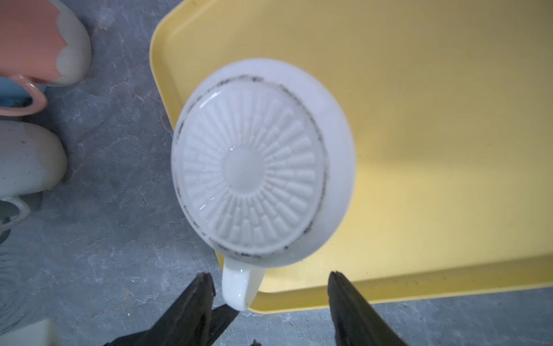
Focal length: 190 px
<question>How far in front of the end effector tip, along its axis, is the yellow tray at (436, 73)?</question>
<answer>3.0 in</answer>
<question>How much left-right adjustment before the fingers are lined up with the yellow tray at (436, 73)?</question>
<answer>4.4 in right</answer>
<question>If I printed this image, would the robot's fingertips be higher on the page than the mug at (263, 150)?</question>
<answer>no</answer>
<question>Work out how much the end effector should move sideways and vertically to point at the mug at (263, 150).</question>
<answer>0.1 in left, then 2.3 in up</answer>
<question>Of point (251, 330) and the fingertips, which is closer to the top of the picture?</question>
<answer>the fingertips</answer>
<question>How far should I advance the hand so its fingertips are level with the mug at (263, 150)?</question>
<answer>0.6 in</answer>
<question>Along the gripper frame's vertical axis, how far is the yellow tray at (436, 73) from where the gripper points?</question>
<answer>3.3 in up</answer>
